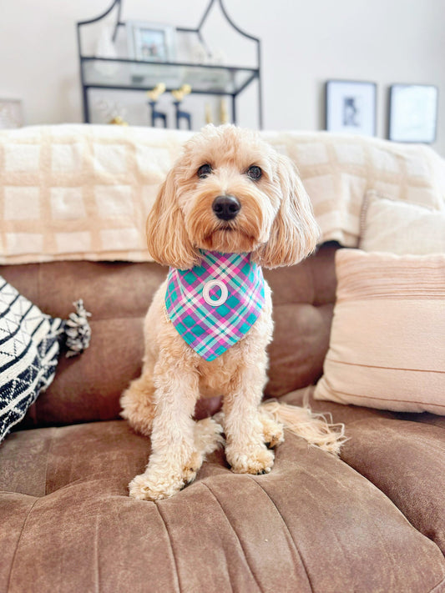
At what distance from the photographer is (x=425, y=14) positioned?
3.69m

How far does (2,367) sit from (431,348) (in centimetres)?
130

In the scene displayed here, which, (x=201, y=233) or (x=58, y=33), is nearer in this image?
(x=201, y=233)

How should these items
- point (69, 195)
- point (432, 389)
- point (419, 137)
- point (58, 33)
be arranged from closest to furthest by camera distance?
point (432, 389) < point (69, 195) < point (58, 33) < point (419, 137)

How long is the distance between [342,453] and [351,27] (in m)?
3.71

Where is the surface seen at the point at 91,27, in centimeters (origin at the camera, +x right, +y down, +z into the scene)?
(-99, -202, 309)

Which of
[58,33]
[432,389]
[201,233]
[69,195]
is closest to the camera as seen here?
[201,233]

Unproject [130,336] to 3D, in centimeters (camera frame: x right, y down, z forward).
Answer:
(-37, 16, 165)

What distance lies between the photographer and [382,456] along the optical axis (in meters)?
1.16

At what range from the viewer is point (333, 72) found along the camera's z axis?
3600 mm

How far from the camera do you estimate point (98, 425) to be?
1.51 metres

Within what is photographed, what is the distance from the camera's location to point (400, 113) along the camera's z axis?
3.76 meters

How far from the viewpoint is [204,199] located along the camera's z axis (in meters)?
1.04

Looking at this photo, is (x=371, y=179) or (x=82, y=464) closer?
(x=82, y=464)

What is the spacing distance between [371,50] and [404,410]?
3519 mm

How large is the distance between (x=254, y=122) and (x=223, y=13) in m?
0.82

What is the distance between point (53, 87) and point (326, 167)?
2.41 meters

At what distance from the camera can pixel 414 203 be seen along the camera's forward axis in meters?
1.75

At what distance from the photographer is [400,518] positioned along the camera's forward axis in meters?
0.99

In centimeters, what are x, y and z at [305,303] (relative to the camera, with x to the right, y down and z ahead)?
(37, 3, 183)

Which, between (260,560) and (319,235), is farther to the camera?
(319,235)

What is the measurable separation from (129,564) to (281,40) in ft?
12.5

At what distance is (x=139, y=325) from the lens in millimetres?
1677
